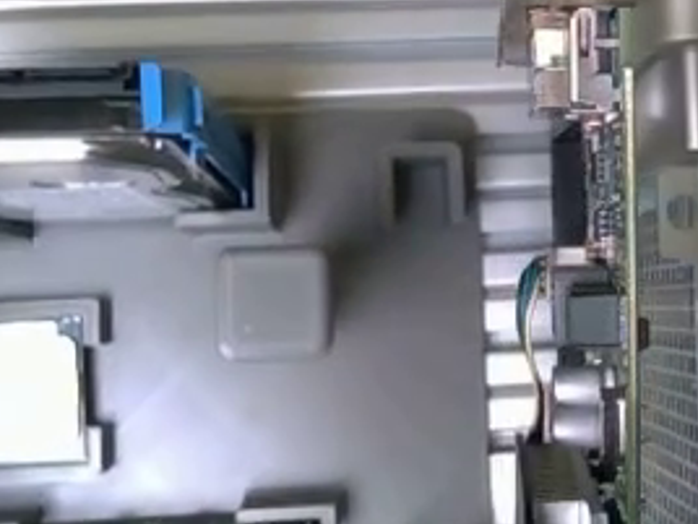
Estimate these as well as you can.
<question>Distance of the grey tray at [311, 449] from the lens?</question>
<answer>40.7 cm.</answer>
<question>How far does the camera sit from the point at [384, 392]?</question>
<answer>40.7 cm.</answer>
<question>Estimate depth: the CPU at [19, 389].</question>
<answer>39.6 cm.</answer>
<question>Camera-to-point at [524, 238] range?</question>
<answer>41.1 cm.</answer>
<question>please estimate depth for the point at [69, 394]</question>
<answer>39.5 cm.</answer>
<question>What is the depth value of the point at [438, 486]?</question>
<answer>40.5 cm.</answer>
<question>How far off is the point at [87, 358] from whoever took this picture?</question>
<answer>41.0 cm.</answer>
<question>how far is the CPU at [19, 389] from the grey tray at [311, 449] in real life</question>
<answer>10.9 cm.</answer>
